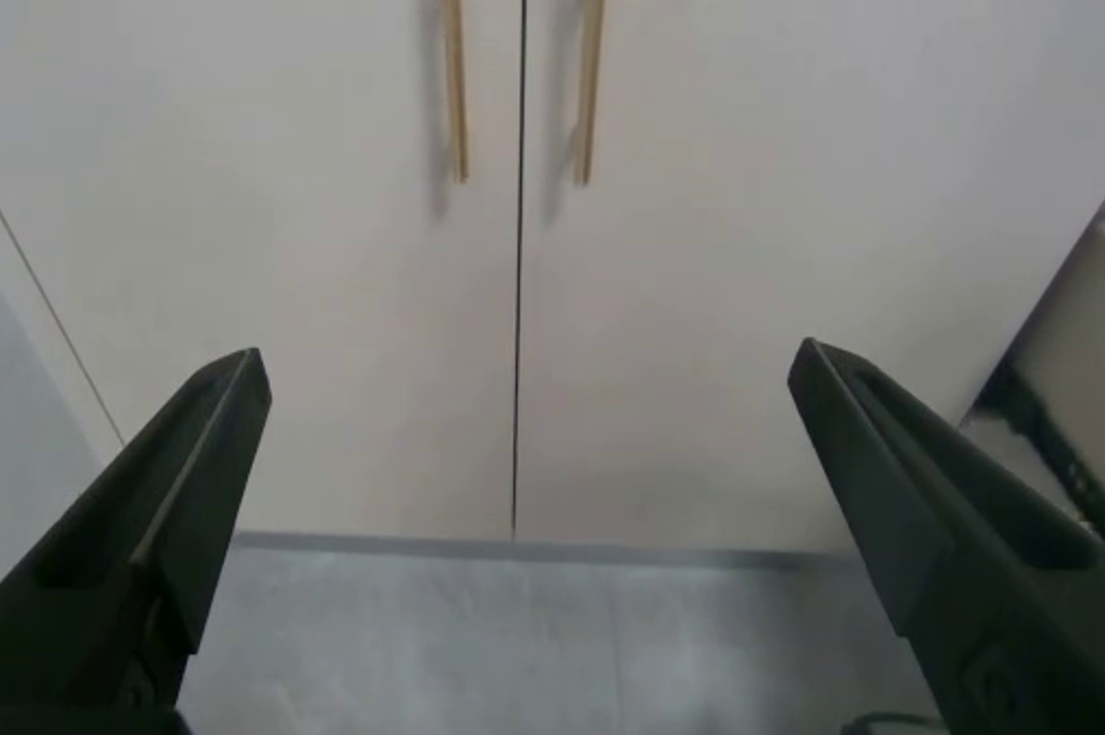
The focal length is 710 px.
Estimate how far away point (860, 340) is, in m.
0.553
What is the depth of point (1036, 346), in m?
0.553
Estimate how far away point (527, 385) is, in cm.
59.9
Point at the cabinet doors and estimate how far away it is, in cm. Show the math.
Position in the image: (766, 262)
Edges: (525, 276), (1053, 276)
Span in pixels = 1053 - 525 = 528 px
True span ≈ 38.6 cm
Depth = focal length * true span / span in pixels = 710 * 38.6 / 528 = 51.9 cm
